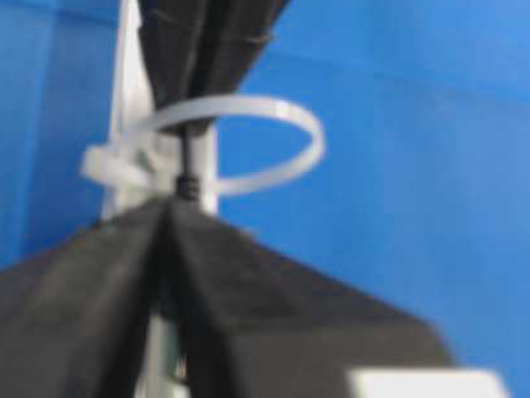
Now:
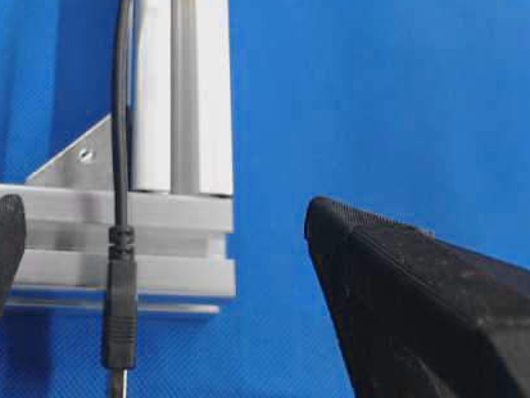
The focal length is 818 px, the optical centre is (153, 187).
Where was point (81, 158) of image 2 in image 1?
out of view
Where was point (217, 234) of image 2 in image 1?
out of view
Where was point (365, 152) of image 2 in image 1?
out of view
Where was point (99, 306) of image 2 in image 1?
out of view
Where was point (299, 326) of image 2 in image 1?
out of view
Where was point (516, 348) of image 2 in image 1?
on the gripper
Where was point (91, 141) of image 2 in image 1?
out of view
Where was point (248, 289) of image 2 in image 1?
out of view
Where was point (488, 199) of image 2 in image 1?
out of view
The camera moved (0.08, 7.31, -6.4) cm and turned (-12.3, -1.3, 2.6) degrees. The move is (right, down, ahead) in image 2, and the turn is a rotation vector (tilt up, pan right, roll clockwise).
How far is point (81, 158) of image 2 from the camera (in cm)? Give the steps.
Match in image 1: out of view, so can't triangulate
Depth ~ 24.7 cm
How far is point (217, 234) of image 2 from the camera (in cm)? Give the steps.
Match in image 1: out of view, so can't triangulate
Depth ~ 24.2 cm
